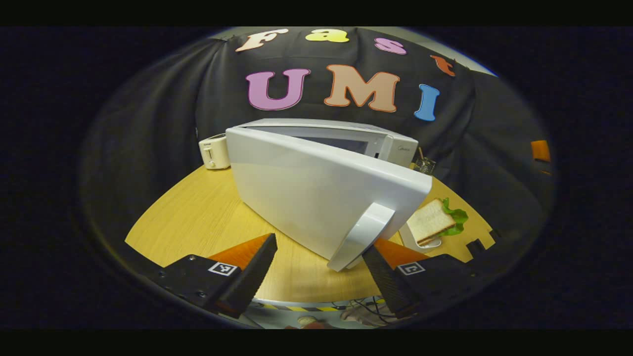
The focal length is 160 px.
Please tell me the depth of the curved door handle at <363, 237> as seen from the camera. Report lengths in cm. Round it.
approx. 11 centimetres

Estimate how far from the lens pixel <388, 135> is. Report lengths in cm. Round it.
approx. 31 centimetres

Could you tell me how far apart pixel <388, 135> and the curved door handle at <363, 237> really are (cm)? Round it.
approx. 28 centimetres

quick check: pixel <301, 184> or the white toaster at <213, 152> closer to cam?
pixel <301, 184>

